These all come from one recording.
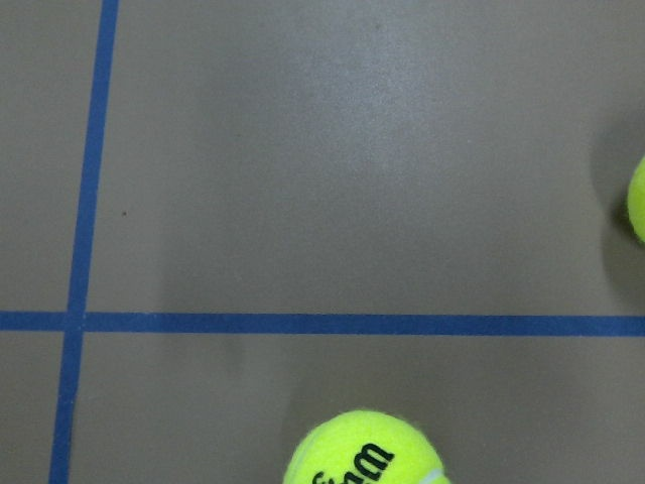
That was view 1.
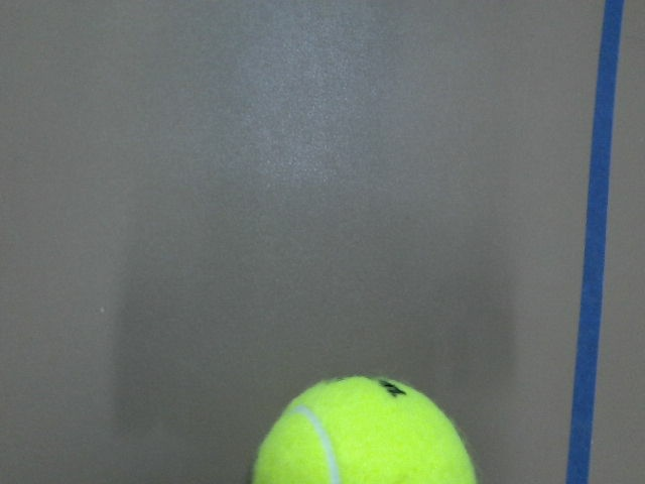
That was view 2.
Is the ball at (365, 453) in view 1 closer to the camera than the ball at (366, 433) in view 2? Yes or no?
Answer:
no
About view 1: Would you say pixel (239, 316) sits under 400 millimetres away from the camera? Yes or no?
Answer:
yes
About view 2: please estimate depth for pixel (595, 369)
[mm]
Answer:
204 millimetres
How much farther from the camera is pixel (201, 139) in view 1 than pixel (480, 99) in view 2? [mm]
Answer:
41 millimetres
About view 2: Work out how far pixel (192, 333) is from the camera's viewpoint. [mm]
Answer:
183 millimetres
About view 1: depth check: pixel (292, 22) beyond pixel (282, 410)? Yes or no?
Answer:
yes
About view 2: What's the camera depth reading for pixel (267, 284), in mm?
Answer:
190 millimetres
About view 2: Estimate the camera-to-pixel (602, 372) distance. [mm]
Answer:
204 millimetres
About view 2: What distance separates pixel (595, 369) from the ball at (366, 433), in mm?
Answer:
131 millimetres
